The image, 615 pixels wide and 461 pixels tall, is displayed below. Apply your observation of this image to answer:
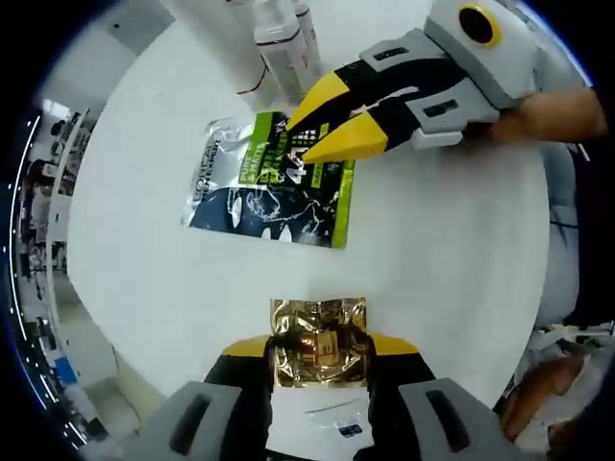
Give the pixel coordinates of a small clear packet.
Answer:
(336,424)

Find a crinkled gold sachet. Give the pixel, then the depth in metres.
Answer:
(319, 331), 0.095 metres

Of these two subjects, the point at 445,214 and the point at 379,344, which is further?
the point at 445,214

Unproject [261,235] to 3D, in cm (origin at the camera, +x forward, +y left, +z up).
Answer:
(15.9, 4.4, 0.5)

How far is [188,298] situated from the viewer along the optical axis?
0.17 m

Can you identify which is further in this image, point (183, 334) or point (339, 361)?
point (183, 334)

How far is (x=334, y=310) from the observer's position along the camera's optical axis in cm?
9.8

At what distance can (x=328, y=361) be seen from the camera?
0.294 ft

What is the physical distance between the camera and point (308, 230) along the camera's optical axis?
6.08 inches

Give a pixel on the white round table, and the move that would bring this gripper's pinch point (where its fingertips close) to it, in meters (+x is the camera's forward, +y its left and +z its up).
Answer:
(441,259), offset (0.016, -0.103, 0.037)

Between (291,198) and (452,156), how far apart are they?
0.487 ft

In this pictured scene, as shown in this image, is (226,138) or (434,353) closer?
(434,353)

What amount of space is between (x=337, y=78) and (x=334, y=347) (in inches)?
6.02

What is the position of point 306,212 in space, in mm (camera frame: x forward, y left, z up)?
(155, 8, 23)

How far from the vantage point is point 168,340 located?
175 millimetres

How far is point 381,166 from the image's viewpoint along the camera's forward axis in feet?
0.49

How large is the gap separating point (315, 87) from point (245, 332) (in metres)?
0.20

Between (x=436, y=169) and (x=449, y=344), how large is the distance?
0.15m

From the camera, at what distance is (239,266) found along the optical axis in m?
0.16

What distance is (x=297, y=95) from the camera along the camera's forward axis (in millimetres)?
144
